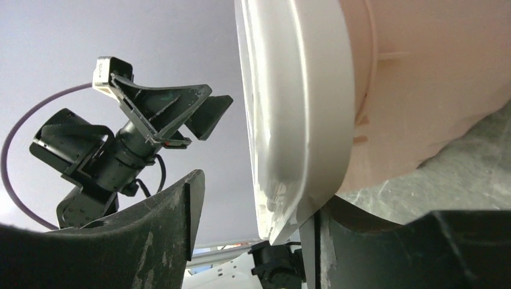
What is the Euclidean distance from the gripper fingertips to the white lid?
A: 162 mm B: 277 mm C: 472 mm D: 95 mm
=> D
